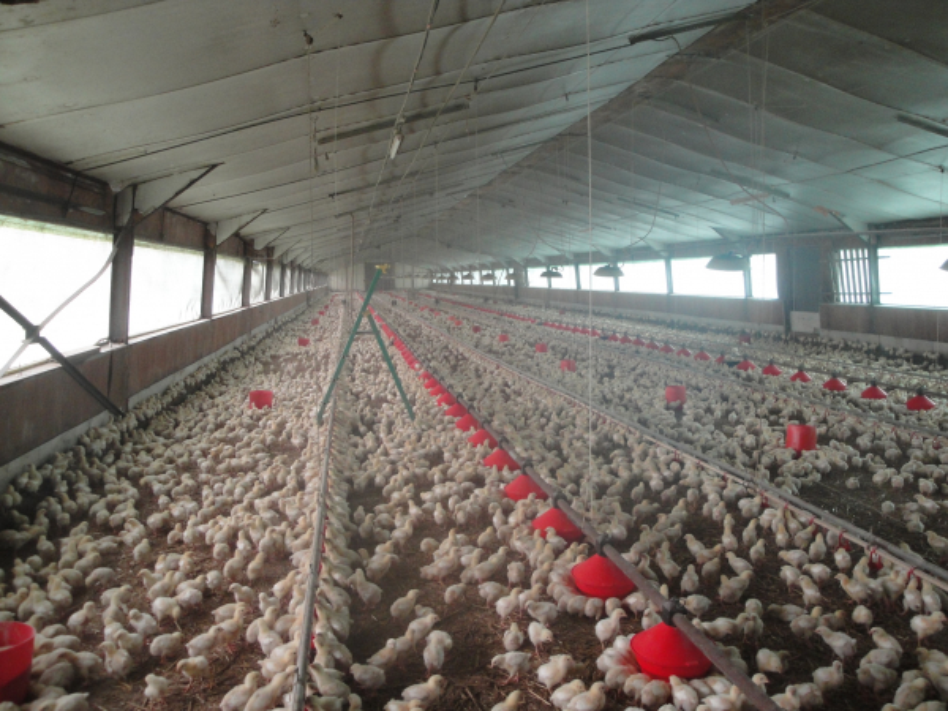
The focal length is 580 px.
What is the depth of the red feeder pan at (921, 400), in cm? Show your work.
Edge pixels: (917, 390), (933, 408)
Real span ≈ 24.8 cm
Apparent span = sqrt((933 - 917)^2 + (408 - 390)^2) = 24 px
Depth = focal length * real span / apparent span = 580 * 24.8 / 24 = 599.3 cm
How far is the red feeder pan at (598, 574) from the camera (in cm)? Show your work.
Edge pixels: (582, 561), (620, 599)
Real span ≈ 26.3 cm
Apparent span = sqrt((620 - 582)^2 + (599 - 561)^2) = 54 px
Depth = focal length * real span / apparent span = 580 * 26.3 / 54 = 282.5 cm
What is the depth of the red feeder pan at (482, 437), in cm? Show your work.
Edge pixels: (467, 440), (496, 440)
Real span ≈ 25.8 cm
Apparent span = 496 - 467 = 29 px
Depth = focal length * real span / apparent span = 580 * 25.8 / 29 = 516.0 cm
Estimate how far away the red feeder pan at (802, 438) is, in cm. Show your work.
Edge pixels: (785, 438), (817, 438)
Real span ≈ 27.0 cm
Apparent span = 817 - 785 = 32 px
Depth = focal length * real span / apparent span = 580 * 27.0 / 32 = 489.4 cm
